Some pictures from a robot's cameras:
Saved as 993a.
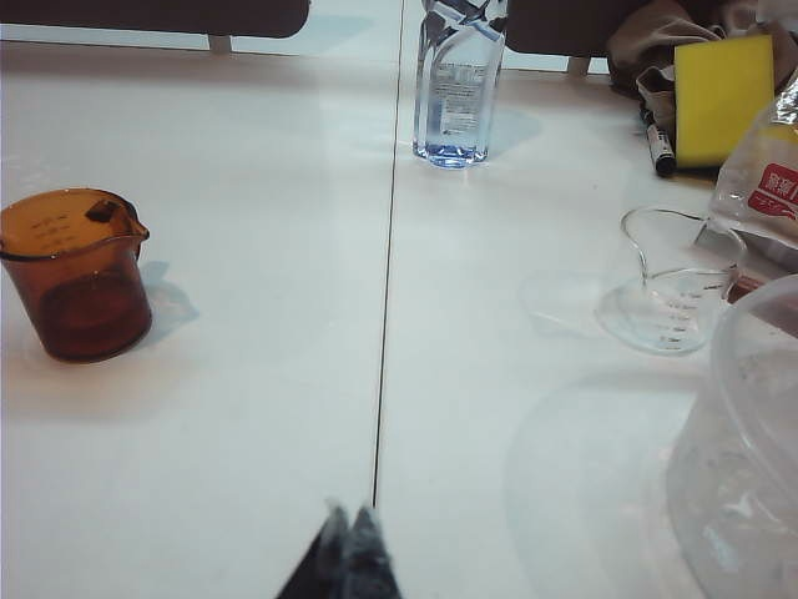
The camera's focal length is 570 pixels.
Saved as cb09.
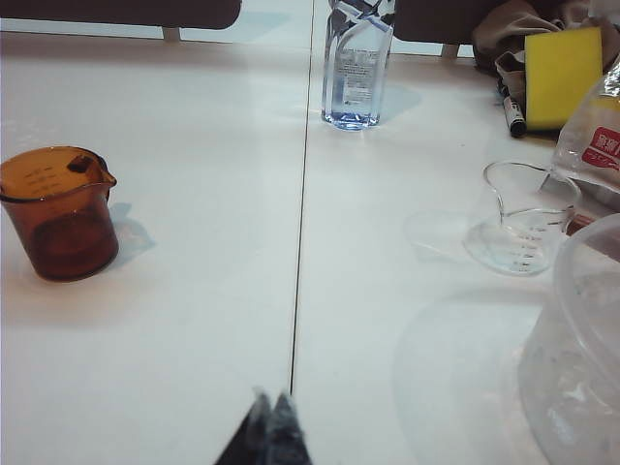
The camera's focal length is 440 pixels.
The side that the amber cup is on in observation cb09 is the left.
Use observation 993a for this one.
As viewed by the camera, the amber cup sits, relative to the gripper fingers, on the left.
